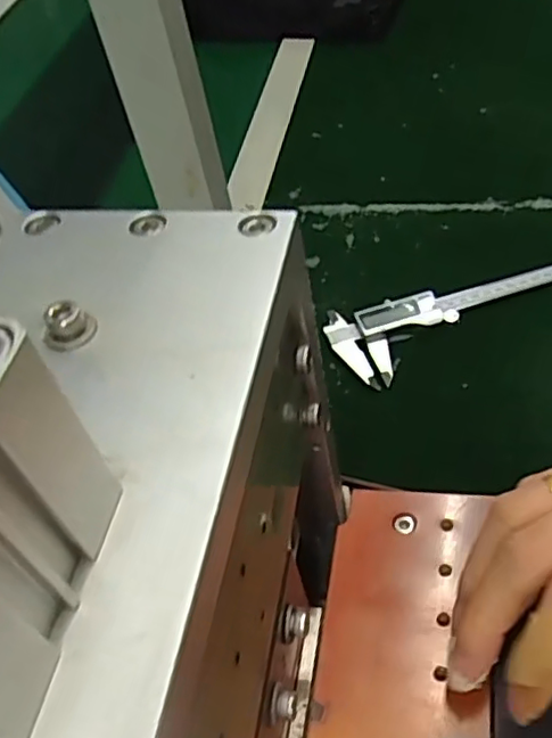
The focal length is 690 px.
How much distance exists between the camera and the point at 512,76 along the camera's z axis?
2.341ft

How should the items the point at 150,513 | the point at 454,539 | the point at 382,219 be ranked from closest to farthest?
the point at 150,513, the point at 454,539, the point at 382,219

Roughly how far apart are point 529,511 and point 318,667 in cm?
9.2

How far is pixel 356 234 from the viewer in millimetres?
584

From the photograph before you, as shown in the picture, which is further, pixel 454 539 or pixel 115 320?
pixel 454 539

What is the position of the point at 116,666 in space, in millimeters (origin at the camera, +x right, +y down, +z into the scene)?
(-25, 49, 110)

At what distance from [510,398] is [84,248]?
0.327 m

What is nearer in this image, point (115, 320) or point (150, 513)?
point (150, 513)

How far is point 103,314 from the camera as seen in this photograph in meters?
0.172

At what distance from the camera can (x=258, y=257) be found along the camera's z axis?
0.584ft

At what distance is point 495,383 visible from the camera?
1.480 ft

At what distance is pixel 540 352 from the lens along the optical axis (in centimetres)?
46.2

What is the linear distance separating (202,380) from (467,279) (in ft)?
1.366

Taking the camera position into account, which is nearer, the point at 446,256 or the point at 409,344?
the point at 409,344

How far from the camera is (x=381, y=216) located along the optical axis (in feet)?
1.958

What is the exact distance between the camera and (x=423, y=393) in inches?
17.91

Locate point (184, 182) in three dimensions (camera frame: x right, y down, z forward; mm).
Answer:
(-55, -119, 491)

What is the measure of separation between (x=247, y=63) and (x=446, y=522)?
731mm

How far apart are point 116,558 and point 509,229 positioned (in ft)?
1.684

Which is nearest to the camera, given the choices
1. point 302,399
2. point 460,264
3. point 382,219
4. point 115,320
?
point 115,320

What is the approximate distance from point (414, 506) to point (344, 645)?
0.065 metres

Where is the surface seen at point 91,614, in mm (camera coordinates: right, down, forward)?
(-30, 42, 117)

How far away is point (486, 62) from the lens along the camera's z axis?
0.732 meters
